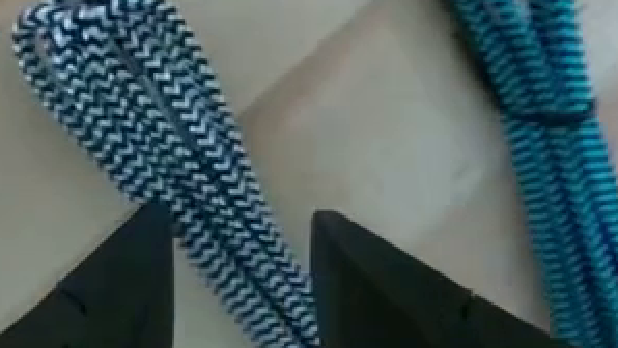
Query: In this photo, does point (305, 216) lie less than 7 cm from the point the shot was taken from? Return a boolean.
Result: false
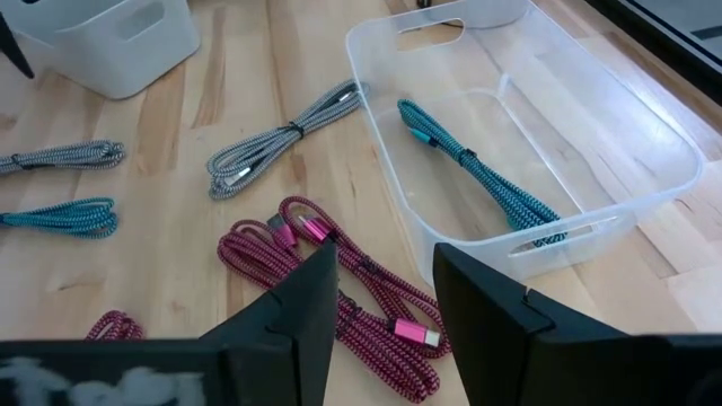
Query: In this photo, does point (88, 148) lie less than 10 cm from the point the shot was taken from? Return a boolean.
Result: false
